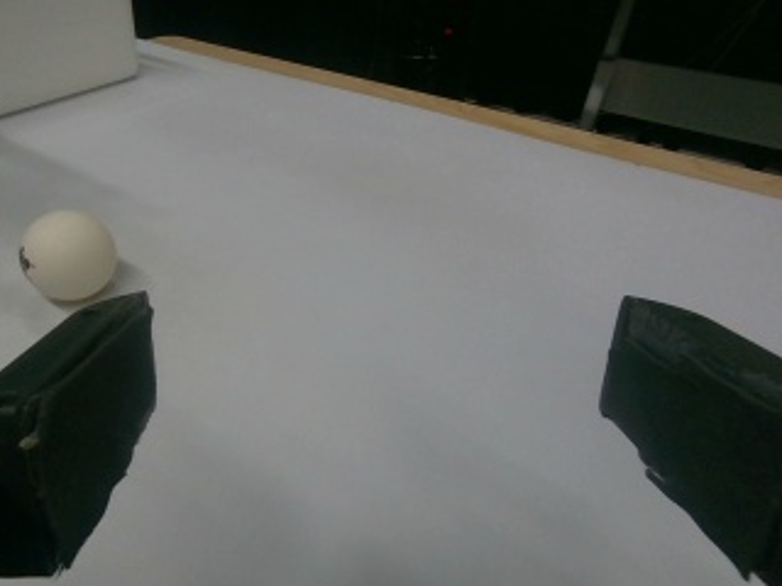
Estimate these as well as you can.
[request] Give your best guess for how wide the ball is. [metres] Roughly is fine.
[reply] 0.04
[request] What distance separates the ball from the camera? [metres] Roughly is fine.
[reply] 0.22
